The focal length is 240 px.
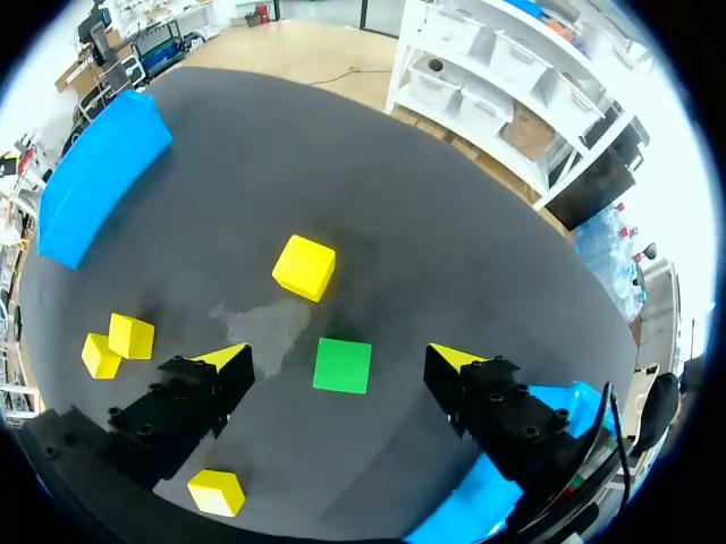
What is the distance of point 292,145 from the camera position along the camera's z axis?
0.204 meters

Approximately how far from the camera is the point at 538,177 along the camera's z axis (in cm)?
97.7

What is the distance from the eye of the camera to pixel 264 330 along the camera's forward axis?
0.152m

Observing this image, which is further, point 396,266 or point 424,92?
point 424,92

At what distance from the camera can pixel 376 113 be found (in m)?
0.225

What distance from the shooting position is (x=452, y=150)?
0.213 meters

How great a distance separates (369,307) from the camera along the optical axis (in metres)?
0.160

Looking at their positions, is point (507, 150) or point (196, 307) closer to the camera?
point (196, 307)

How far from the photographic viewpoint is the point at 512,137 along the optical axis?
100.1 centimetres

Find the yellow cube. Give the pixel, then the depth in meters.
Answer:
(304, 266), 0.136 meters

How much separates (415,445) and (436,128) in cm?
148.6

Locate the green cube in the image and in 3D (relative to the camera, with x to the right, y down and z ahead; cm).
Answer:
(343, 365), at (-0.3, 5.4, 12.1)

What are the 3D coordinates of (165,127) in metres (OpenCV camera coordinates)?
(-0.218, -0.164, 0.186)

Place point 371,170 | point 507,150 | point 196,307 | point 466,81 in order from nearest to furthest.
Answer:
point 196,307 < point 371,170 < point 466,81 < point 507,150

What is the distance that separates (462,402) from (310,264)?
105 mm

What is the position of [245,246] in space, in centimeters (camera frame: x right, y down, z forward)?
(-7.8, -1.4, 17.0)

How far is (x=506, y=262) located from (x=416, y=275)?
0.088 metres

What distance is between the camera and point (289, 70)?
55.04 inches

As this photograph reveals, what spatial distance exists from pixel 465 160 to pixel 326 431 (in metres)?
0.269
